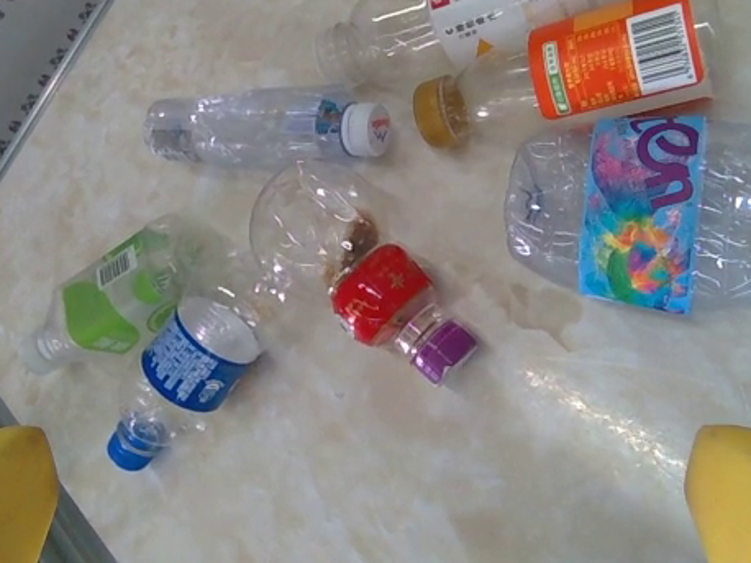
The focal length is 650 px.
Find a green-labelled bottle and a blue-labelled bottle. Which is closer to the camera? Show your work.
Green-labelled bottle: at (113, 299), depth ≈ 41.1 cm
Blue-labelled bottle: at (635, 209), depth ≈ 28.5 cm
Comparison: 28.5 < 41.1
Closer to the camera: blue-labelled bottle
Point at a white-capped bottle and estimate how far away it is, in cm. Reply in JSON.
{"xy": [254, 122], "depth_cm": 42.3}
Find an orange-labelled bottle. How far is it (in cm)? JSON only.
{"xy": [614, 58], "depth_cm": 30.2}
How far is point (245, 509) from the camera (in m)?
0.38
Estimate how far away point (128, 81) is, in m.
0.57
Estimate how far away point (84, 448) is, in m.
0.46
